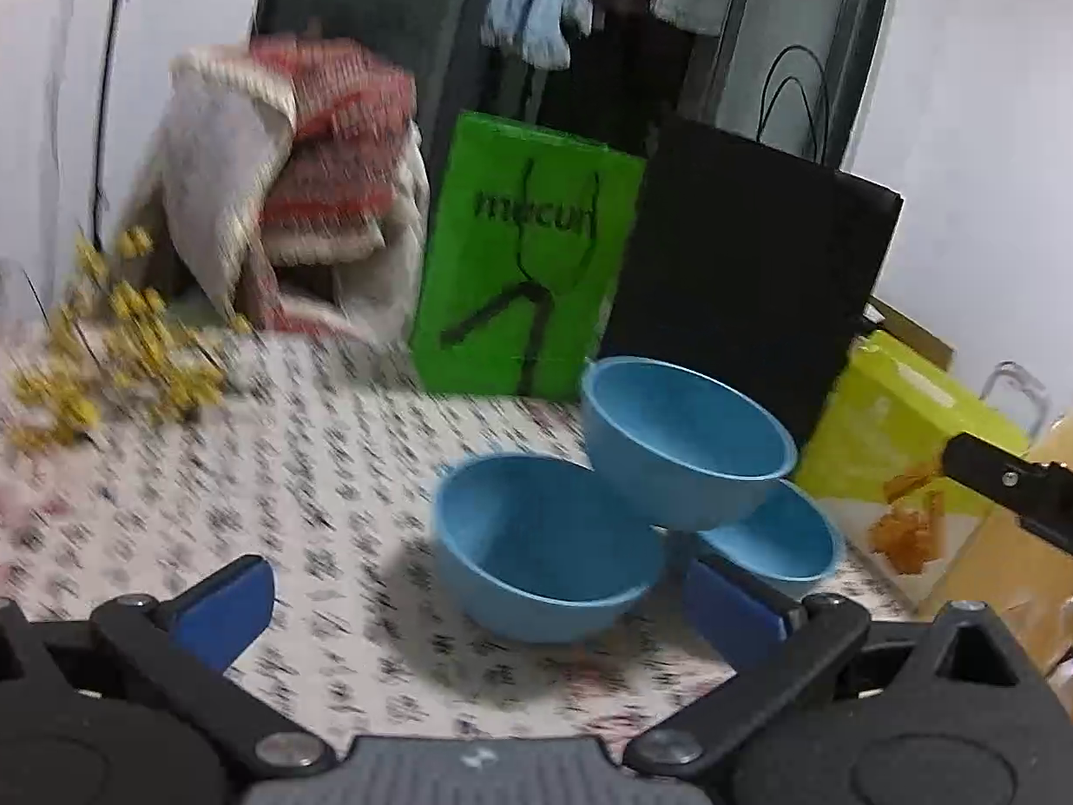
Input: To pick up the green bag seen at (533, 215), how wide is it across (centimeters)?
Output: 19.3
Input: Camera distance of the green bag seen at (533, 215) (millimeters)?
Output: 598
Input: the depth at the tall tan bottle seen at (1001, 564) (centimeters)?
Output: 38.5
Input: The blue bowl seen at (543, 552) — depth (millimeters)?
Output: 472
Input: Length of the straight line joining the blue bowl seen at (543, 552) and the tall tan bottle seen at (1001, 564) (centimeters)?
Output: 38.1
